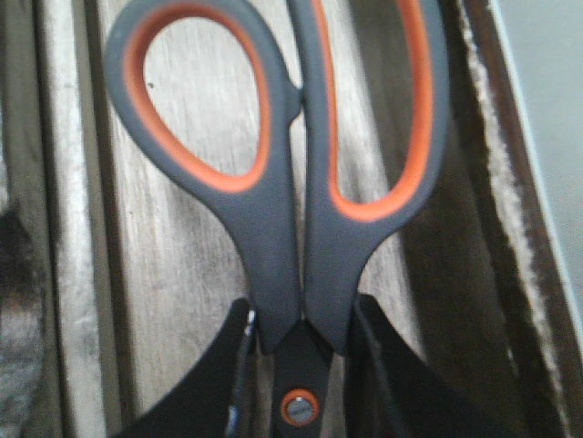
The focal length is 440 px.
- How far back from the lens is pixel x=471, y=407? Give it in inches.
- 2.6 in.
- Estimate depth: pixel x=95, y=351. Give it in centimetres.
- 11.6 cm.
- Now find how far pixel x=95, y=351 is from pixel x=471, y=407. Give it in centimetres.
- 9.3 cm.
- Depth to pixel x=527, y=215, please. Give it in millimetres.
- 103 mm.
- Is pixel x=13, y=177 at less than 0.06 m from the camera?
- No.
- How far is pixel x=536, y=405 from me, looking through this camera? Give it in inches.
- 3.9 in.
